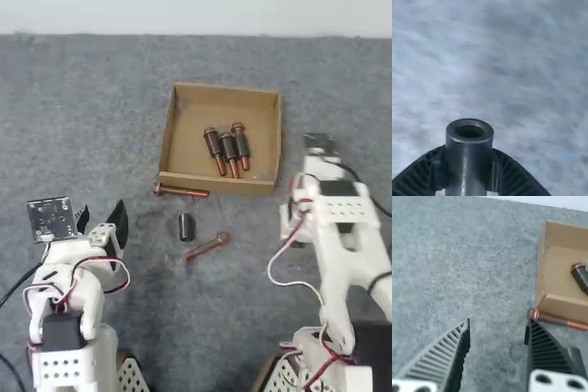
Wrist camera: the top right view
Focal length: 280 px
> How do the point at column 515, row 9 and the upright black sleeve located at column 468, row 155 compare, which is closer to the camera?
The upright black sleeve located at column 468, row 155.
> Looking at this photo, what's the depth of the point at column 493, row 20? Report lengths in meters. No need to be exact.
0.13 m.
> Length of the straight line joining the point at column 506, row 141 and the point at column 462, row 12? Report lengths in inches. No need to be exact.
3 in.
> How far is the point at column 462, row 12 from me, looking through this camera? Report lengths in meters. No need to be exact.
0.13 m.
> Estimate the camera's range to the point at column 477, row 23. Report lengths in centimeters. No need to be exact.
13 cm.
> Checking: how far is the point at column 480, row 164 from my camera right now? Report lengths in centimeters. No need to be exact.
11 cm.
